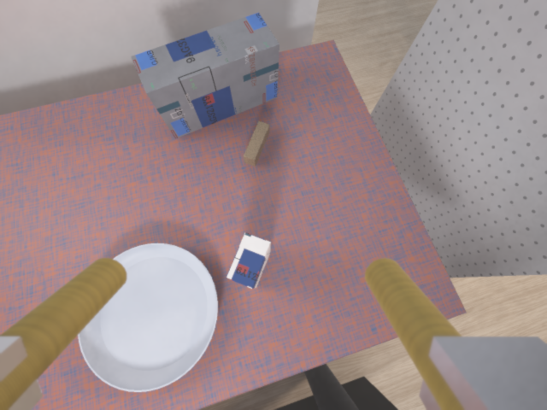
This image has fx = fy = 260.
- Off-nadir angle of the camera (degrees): 17°
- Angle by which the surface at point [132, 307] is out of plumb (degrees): 90°
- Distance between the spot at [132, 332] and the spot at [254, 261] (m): 0.220 m
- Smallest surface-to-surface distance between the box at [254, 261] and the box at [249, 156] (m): 0.135 m
